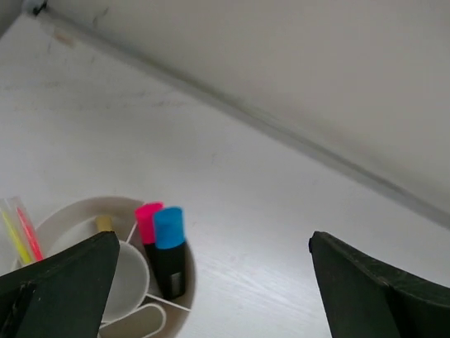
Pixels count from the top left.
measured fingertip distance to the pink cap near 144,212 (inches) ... 5.6
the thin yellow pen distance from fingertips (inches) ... 7.3
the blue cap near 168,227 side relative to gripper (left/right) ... left
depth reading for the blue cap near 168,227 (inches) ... 10.7
